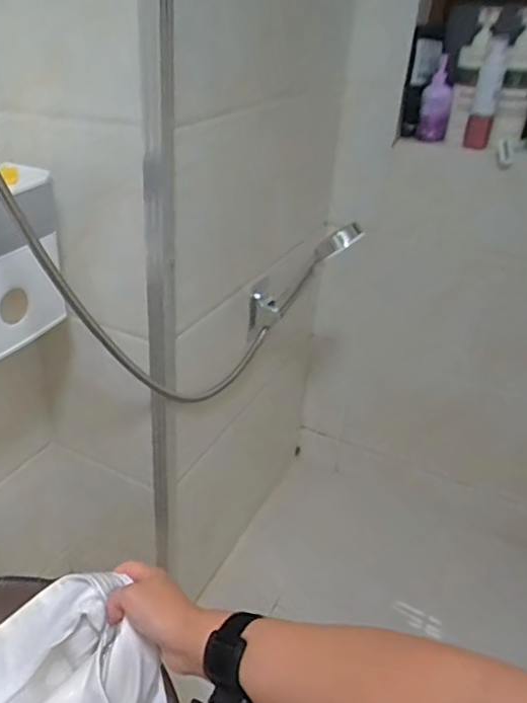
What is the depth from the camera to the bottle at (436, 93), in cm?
128.8
